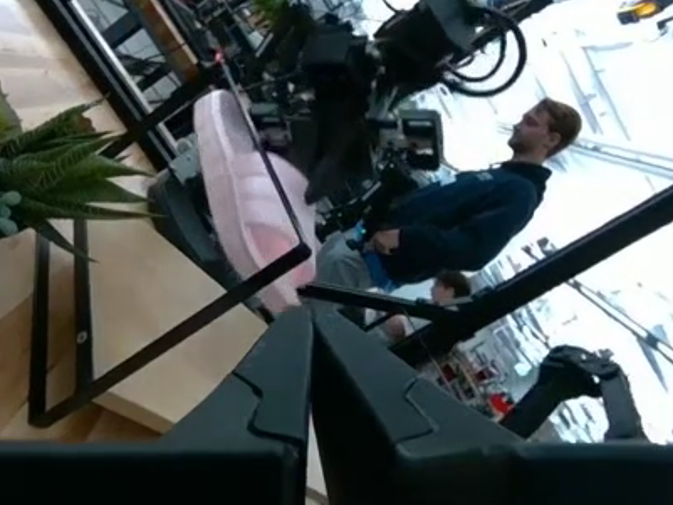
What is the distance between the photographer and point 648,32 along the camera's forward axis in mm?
3602

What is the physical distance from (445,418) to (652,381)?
15.952 feet

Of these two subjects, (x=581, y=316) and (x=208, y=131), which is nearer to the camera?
(x=208, y=131)

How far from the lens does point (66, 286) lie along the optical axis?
0.38 m

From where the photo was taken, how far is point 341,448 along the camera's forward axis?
0.08 meters

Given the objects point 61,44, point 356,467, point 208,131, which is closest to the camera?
point 356,467

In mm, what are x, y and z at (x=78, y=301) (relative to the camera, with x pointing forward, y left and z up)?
(325, 162, -31)

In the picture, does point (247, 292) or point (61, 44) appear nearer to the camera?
point (247, 292)

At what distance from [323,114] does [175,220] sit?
0.752 feet

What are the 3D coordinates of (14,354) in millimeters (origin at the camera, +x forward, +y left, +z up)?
(302, 191, -61)

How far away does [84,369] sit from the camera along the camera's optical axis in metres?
0.29

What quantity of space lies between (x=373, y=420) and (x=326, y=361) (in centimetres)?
2.1

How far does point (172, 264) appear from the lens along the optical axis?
1.552 feet

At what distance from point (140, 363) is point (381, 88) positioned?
303 mm

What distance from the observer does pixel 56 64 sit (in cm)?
60.1

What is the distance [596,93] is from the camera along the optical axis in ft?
13.55

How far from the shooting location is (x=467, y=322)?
82.4cm

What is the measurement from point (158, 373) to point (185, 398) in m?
0.03

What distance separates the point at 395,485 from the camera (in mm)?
63

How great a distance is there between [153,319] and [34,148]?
154 mm

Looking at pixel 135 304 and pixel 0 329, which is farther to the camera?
pixel 135 304

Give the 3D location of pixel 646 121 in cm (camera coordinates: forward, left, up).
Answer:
(391.6, -207.9, 88.8)

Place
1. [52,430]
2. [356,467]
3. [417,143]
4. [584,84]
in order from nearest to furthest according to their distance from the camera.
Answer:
[356,467]
[52,430]
[417,143]
[584,84]
